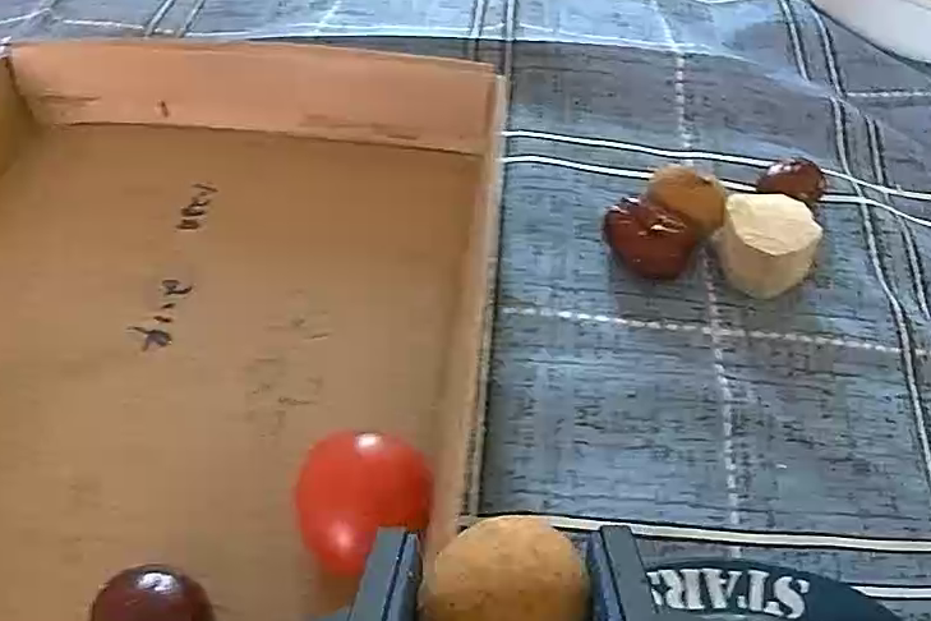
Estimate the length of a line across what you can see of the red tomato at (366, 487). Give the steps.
Physical size ≈ 3.3 cm
Edge pixels: (301, 536), (416, 451)
Size in the image = √((416 − 301)² + (536 − 451)²) = 143 px
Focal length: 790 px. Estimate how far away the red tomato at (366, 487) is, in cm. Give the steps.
Distance from the camera = focal length × physical size / size in the image = 790 × 3.3 / 143 = 18.2 cm
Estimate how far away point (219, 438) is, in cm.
20.5
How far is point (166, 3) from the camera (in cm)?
34.0
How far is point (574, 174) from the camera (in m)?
0.28
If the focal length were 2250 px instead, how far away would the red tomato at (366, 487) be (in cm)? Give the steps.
Distance from the camera = focal length × physical size / size in the image = 2250 × 3.3 / 143 = 51.9 cm
